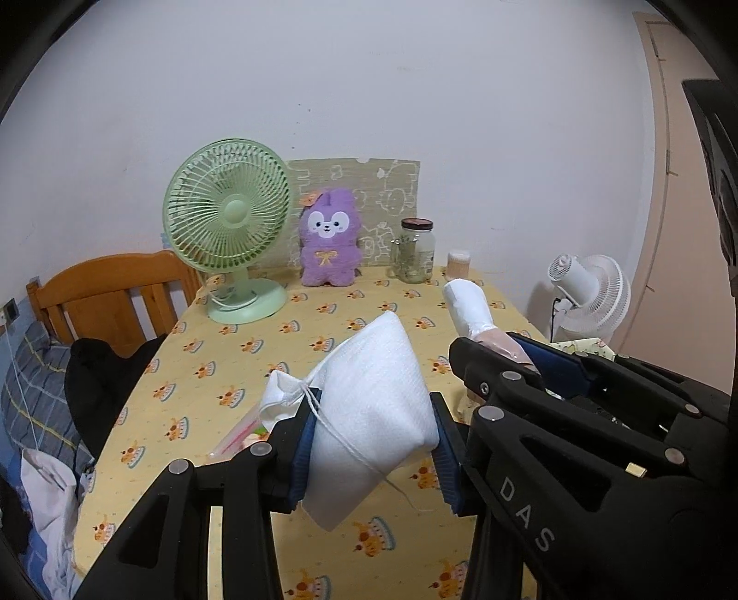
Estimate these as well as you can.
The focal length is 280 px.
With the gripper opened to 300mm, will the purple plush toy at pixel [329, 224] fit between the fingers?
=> Yep.
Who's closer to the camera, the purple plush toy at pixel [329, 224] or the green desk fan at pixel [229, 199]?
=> The green desk fan.
